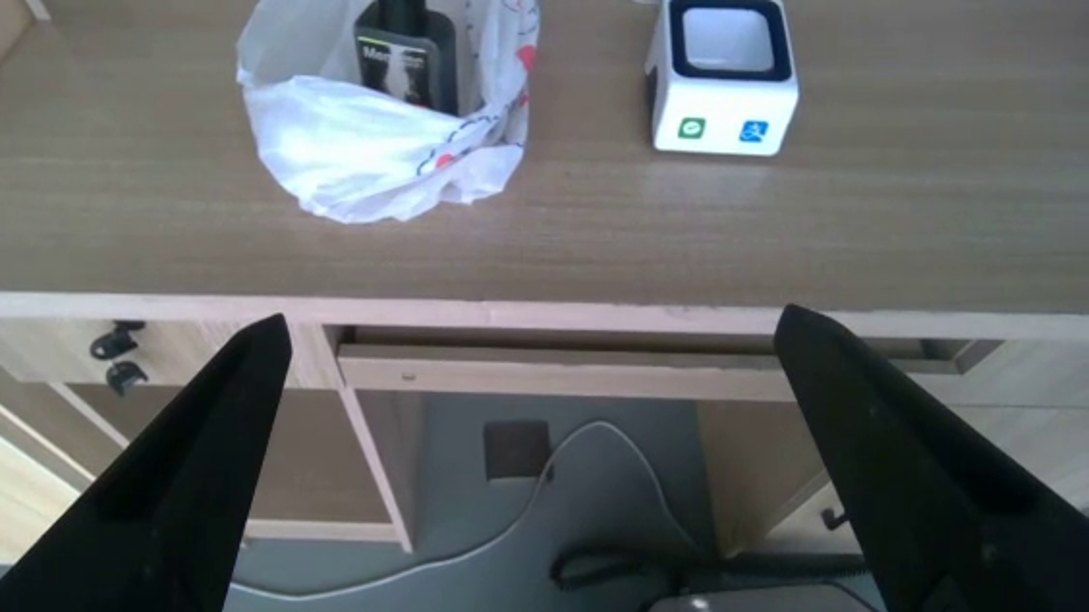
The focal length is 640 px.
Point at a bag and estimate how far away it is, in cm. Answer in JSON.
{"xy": [369, 155], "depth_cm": 40.6}
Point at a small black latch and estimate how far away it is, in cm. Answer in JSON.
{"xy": [126, 375], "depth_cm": 47.5}
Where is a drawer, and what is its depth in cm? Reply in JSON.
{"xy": [35, 346], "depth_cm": 49.4}
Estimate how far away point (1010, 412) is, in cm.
55.4
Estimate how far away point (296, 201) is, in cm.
45.9
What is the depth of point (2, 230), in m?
0.446
